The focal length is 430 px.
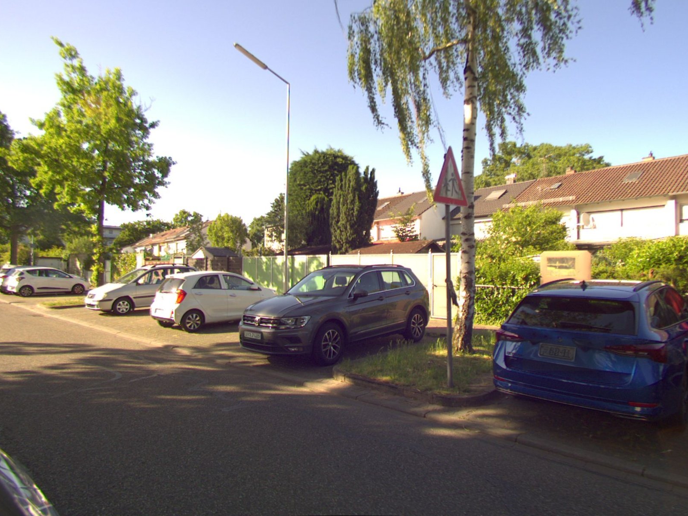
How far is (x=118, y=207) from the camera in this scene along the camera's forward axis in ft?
68.1

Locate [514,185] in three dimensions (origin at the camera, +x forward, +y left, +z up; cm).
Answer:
(3406, -1367, 561)

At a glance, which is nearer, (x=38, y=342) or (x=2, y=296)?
(x=38, y=342)

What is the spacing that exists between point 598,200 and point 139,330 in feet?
81.9

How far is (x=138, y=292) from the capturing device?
1475 cm

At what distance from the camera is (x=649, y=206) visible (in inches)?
924

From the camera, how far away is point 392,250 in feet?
45.9

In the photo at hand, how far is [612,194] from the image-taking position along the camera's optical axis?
81.4ft

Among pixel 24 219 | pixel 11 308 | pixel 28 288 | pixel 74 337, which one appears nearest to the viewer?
pixel 74 337

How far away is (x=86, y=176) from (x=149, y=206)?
8.01ft

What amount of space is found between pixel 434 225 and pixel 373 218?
18.7 metres

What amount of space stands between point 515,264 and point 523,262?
41cm

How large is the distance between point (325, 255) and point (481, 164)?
3900 centimetres

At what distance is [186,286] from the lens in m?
10.8

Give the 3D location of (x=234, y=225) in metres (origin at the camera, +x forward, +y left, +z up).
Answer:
(27.63, 6.99, 2.05)

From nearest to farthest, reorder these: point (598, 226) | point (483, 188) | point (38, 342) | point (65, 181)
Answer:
point (38, 342) < point (65, 181) < point (598, 226) < point (483, 188)

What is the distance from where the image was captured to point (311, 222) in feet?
66.8

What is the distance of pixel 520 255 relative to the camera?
36.0 ft

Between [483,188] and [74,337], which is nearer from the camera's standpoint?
[74,337]

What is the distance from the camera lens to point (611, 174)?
2748 cm

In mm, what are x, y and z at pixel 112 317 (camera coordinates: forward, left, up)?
(13958, 7485, -1855)

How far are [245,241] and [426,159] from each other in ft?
70.1

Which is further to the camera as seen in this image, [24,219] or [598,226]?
[24,219]
